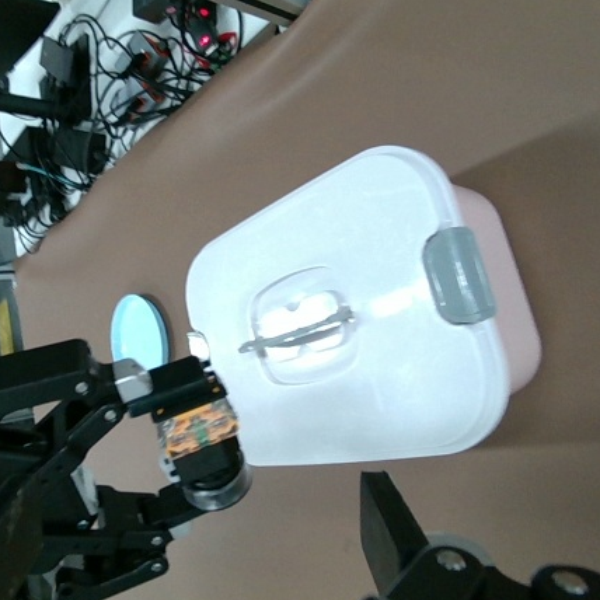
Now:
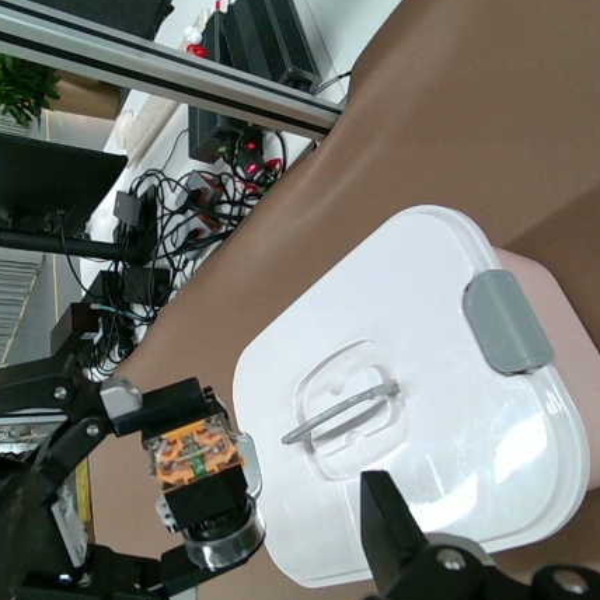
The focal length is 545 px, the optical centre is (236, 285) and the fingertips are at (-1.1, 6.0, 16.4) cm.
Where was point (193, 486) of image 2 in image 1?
[197, 453]
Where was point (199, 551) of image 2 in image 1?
[197, 497]
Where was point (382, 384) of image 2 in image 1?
[337, 312]
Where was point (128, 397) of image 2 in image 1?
[140, 384]
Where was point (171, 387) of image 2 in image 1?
[175, 365]
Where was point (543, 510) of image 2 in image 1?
[465, 433]
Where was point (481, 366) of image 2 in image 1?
[431, 311]
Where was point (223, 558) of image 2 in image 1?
[218, 503]
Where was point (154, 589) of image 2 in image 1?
[157, 523]
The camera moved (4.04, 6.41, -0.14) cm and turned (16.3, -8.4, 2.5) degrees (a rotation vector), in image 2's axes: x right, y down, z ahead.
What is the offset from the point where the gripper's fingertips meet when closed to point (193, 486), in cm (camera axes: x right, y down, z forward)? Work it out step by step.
Same point in image 1: (197, 453)
Lens distortion: small
Corrected for the turn = (197, 453) rotated by (-16.3, 8.4, -2.5) degrees = (290, 645)
Disparity in y = 645 − 486 = 159 px
Pixels from centre = 645 − 285 = 360 px
Depth = (focal length × move down − pixels from centre × move ahead) ÷ disparity = (545 × 6.41 − 360 × (-0.14)) ÷ 159 = (3493.45 − (-50.4)) ÷ 159 = 3543.85 ÷ 159 = 22.3 cm
Right of the camera = (x − centre x) × depth ÷ focal length = (193 − 236) × 22.3 ÷ 545 = -1.8 cm
Down from the camera = (y − centre y) × depth ÷ focal length = (486 − 285) × 22.3 ÷ 545 = 8.2 cm
From the fingertips = (right, down, depth) − fingertips = (-1.8, 8.2, 22.3) − (-1.1, 6.0, 16.4) = (-0.7, 2.2, 5.9) cm
Would the fingertips close on that exact spot? no
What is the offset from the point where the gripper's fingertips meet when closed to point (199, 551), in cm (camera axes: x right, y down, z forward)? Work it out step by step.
Same point in image 1: (197, 497)
Lens distortion: small
Corrected for the turn = (197, 497) rotated by (-16.3, 8.4, -2.5) degrees = (293, 705)
Disparity in y = 705 − 551 = 154 px
Pixels from centre = 705 − 285 = 420 px
Depth = (focal length × move down − pixels from centre × move ahead) ÷ disparity = (545 × 6.41 − 420 × (-0.14)) ÷ 154 = (3493.45 − (-58.8)) ÷ 154 = 3552.25 ÷ 154 = 23.1 cm
Right of the camera = (x − centre x) × depth ÷ focal length = (199 − 236) × 23.1 ÷ 545 = -1.6 cm
Down from the camera = (y − centre y) × depth ÷ focal length = (551 − 285) × 23.1 ÷ 545 = 11.3 cm
From the fingertips = (right, down, depth) − fingertips = (-1.6, 11.3, 23.1) − (-1.1, 6.0, 16.4) = (-0.5, 5.3, 6.7) cm
Would the fingertips close on that exact spot? no
